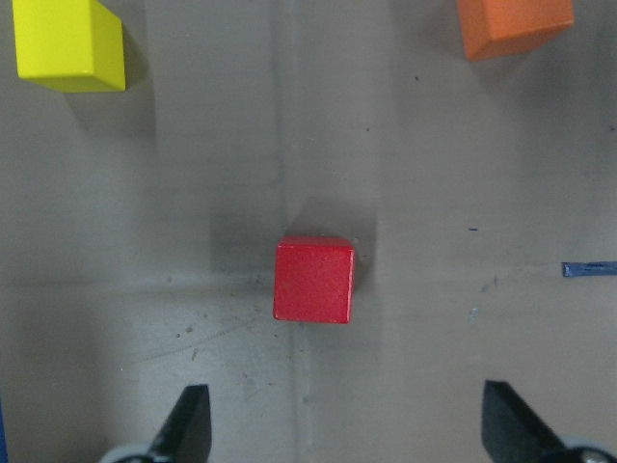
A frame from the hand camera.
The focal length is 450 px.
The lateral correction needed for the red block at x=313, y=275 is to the left.
